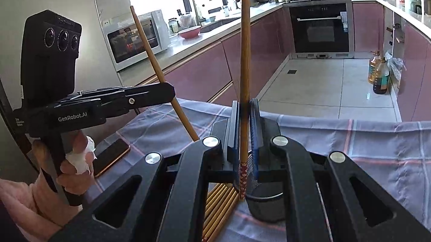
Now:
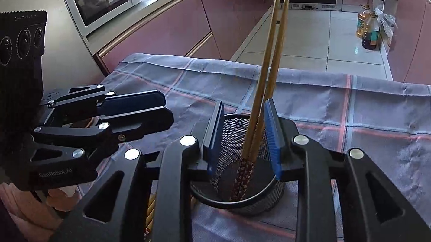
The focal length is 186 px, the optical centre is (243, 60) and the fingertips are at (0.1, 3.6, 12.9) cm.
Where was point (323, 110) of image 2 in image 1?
[329, 147]
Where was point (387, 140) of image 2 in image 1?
[379, 166]
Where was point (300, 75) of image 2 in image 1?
[313, 121]
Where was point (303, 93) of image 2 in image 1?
[315, 135]
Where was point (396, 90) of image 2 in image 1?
[388, 128]
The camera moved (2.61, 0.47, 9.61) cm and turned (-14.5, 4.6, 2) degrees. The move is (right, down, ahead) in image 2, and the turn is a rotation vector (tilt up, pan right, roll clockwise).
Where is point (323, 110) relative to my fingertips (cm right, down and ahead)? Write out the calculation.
Same point in image 1: (329, 147)
Lens distortion: too large to triangulate
Depth ≈ 24.7 cm
Right of the camera ≈ 11.7 cm
Down from the camera ≈ 7.3 cm
From the fingertips = (right, down, depth) − fingertips = (11.7, 7.3, 24.7) − (0.1, 3.6, 12.9) = (11.6, 3.7, 11.8) cm
Between the fingers? no
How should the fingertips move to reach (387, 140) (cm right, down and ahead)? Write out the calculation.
Same point in image 1: (379, 166)
Lens distortion: too large to triangulate
Depth ≈ 17.5 cm
Right of the camera ≈ 19.3 cm
Down from the camera ≈ 10.7 cm
From the fingertips = (right, down, depth) − fingertips = (19.3, 10.7, 17.5) − (0.1, 3.6, 12.9) = (19.2, 7.1, 4.6) cm
Between the fingers? no
